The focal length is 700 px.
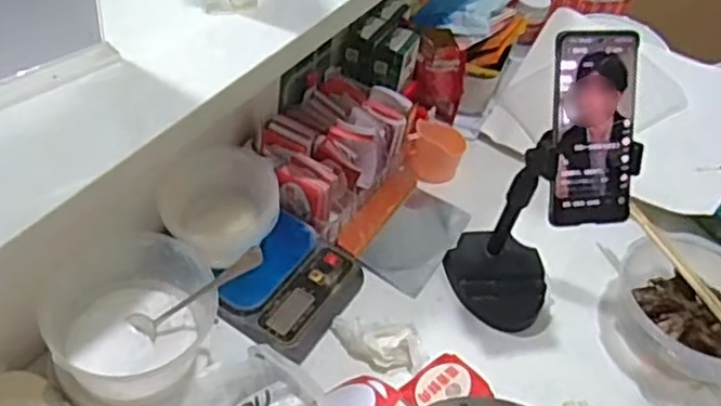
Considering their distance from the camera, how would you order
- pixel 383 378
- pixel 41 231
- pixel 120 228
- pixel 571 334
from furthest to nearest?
pixel 571 334, pixel 383 378, pixel 120 228, pixel 41 231

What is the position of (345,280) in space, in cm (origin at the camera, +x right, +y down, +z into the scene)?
(-1.8, 8.1, 74.4)

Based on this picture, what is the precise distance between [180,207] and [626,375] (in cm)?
48.2

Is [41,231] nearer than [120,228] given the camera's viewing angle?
Yes

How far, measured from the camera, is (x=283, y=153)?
77.1 centimetres

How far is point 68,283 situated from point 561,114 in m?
0.44

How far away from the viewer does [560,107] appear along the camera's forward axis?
1.956ft

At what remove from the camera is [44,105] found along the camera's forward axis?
47.2cm

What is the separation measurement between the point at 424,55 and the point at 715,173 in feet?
1.22

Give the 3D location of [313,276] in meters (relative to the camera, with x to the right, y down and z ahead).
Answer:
(-0.052, 0.076, 0.735)

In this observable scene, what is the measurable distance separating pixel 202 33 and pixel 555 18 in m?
0.61

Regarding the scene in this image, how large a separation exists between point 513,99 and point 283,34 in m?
0.48

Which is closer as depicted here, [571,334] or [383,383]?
[383,383]

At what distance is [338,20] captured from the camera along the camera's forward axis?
0.63m

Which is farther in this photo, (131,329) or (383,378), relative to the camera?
(383,378)

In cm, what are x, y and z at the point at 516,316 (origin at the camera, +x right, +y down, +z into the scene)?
(16.3, 11.9, 77.1)

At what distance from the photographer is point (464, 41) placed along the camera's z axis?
949mm

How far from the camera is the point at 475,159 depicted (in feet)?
3.07

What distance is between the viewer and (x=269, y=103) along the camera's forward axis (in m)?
0.82

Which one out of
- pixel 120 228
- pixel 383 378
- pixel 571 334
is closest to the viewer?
pixel 120 228

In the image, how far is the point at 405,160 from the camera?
2.935ft

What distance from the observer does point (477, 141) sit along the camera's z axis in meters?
0.95

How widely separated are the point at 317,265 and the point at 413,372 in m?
0.14
